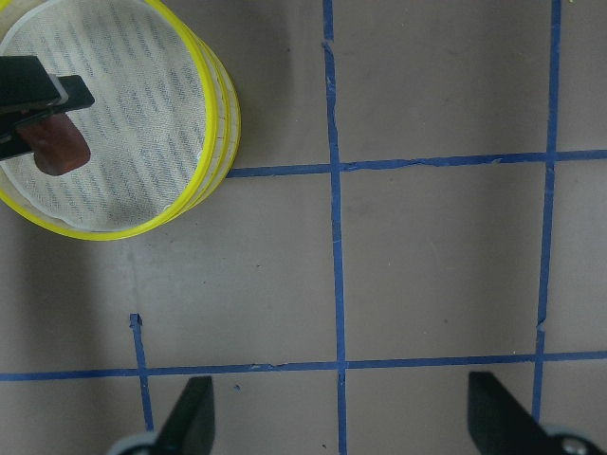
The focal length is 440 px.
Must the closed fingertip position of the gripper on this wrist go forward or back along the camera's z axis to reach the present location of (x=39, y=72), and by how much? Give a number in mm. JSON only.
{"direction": "forward", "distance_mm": 111}

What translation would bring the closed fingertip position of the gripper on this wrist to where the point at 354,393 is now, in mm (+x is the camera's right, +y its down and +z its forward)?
(48, 146, 381)

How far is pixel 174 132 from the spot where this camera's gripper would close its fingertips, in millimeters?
311

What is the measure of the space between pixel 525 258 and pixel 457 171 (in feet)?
0.42

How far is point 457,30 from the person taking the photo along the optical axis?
1.504 ft

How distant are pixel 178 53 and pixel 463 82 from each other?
290 mm

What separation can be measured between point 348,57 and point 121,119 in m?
0.24

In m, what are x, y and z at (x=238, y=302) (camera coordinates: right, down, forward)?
(-0.079, 0.089, 0.523)

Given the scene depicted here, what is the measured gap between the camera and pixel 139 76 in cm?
39.4

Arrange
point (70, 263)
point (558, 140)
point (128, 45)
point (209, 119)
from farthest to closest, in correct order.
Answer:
point (70, 263)
point (558, 140)
point (128, 45)
point (209, 119)

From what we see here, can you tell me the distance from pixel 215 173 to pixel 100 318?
249 millimetres

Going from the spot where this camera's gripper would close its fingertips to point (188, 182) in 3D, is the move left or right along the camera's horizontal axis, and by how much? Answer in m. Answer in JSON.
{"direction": "left", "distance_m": 0.120}

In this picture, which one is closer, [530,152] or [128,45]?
[128,45]

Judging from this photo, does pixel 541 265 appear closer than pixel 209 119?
No

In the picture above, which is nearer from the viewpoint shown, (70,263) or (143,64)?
(143,64)

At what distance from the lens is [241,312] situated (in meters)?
0.53

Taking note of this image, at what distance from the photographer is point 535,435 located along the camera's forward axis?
110 mm

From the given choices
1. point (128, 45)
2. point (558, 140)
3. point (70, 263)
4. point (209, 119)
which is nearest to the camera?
point (209, 119)

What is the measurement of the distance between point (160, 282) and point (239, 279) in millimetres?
93

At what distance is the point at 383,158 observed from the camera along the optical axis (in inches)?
19.13

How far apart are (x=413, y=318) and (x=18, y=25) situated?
49.0cm

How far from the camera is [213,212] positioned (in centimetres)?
50.3

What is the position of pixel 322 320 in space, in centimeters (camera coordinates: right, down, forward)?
(2.1, 11.1, 52.4)

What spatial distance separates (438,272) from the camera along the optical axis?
0.51 meters

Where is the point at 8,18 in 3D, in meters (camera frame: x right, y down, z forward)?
(-0.249, -0.175, 0.366)

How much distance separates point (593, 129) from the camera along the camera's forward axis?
1.550 feet

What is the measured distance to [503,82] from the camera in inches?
18.38
